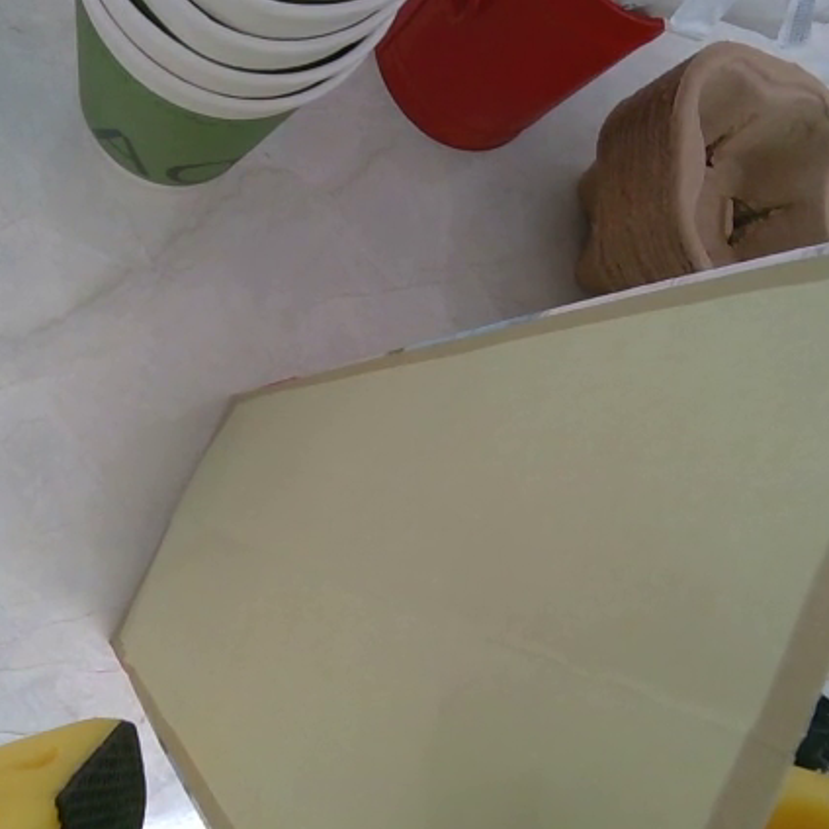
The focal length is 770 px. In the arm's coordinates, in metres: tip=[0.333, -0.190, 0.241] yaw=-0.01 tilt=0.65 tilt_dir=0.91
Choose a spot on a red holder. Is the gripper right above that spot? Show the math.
Red holder: at (513, 63)
Spot straight below the gripper: (103, 586)
Gap right in the image ≈ 0.137 m
Gap up in the image ≈ 0.198 m
Image right, in the arm's axes = (cos(yaw), sin(yaw)) = (cos(-0.01), sin(-0.01)) = (1.000, -0.010)
Image up, in the arm's axes = (-sin(yaw), cos(yaw)) = (0.010, 1.000)
Move = gap right × image right + gap up × image up = 0.137 × (1.000, -0.010) + 0.198 × (0.010, 1.000) = (0.139, 0.197) m
Target = tip + move = (0.333, -0.190) + (0.139, 0.197) = (0.472, 0.007) m
Distance to move = √(0.139² + 0.197²) = 0.241 m
Lined up (within 0.02 m)? 0.241 ≥ 0.02, so no
